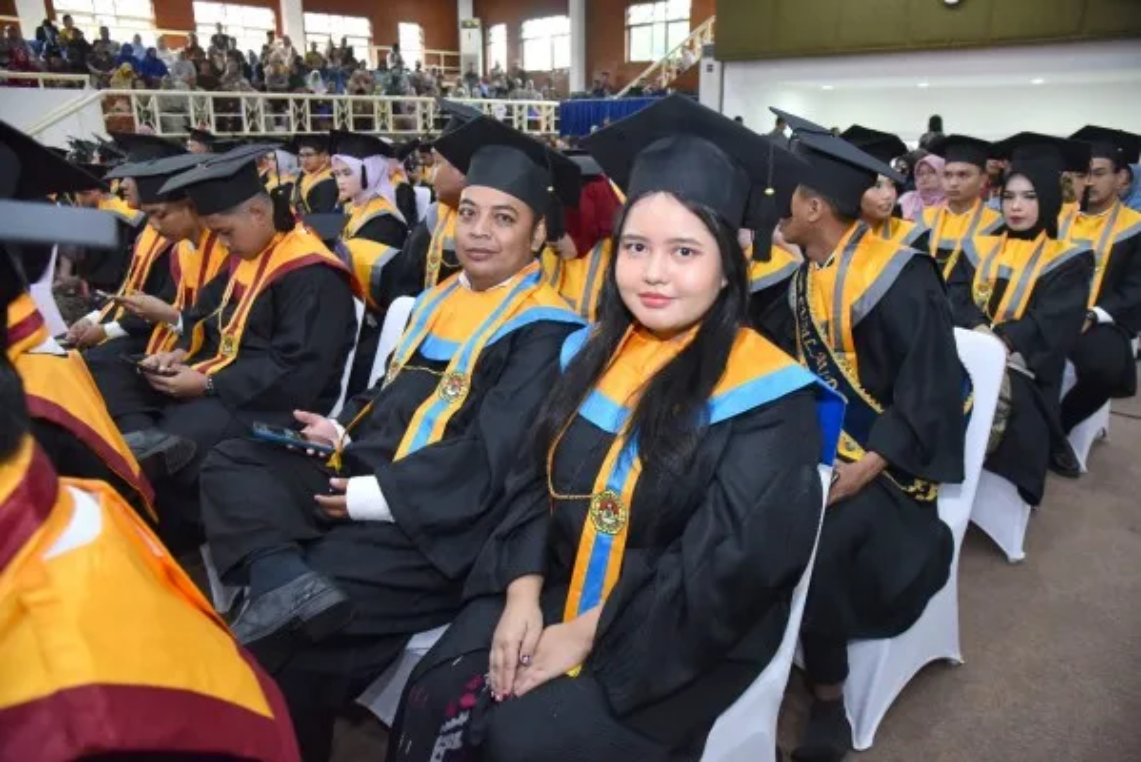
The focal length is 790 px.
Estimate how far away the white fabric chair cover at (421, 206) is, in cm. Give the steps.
Edge pixels: (422, 185), (421, 221)
Physical span ~ 32.5 cm
Span in the image = sqrt((422 - 421)**2 + (221 - 185)**2) = 36 px
Depth = focal length * physical span / span in the image = 790 * 32.5 / 36 = 713.2 cm
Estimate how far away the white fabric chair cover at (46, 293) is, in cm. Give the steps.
Edge pixels: (53, 248), (64, 333)
Physical span ~ 17.5 cm
Span in the image = sqrt((64 - 53)**2 + (333 - 248)**2) = 86 px
Depth = focal length * physical span / span in the image = 790 * 17.5 / 86 = 160.8 cm
